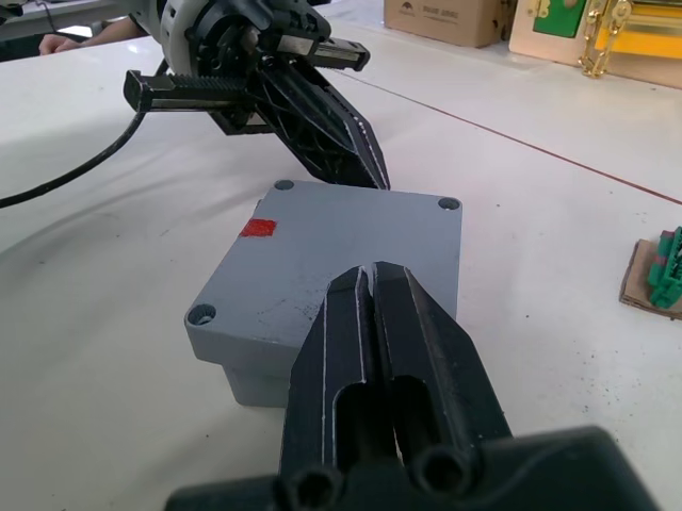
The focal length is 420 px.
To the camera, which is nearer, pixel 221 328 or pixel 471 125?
pixel 221 328

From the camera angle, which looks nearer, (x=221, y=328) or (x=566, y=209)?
(x=221, y=328)

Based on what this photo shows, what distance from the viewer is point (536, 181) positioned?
254 mm

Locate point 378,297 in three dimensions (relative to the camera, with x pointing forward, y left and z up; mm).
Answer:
(86, -7, -8)

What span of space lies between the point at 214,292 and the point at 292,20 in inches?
4.50

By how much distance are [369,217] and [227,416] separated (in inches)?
3.35

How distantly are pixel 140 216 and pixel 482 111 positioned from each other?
0.263 m

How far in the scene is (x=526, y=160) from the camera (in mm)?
275

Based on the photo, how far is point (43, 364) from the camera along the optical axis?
0.537ft

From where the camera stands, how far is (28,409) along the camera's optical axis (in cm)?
15.1

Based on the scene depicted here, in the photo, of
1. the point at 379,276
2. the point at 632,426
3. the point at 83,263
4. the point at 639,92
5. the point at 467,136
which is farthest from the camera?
the point at 639,92

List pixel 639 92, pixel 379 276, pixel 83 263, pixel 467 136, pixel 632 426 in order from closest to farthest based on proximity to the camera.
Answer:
pixel 379 276 < pixel 632 426 < pixel 83 263 < pixel 467 136 < pixel 639 92

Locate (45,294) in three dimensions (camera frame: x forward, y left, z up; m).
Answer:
(0.190, 0.138, -0.017)

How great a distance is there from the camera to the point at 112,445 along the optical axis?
0.140m

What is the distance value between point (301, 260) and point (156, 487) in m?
0.086

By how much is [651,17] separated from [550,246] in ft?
0.933

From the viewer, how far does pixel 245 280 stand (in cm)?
11.5

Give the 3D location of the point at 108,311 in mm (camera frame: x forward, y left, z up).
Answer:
(183, 104, -24)

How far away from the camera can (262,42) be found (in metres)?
0.162

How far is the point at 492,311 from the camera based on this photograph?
0.173m

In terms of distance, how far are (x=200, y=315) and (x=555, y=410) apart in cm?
12.0

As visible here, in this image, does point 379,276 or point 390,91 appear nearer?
point 379,276

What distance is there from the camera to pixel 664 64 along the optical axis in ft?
1.206
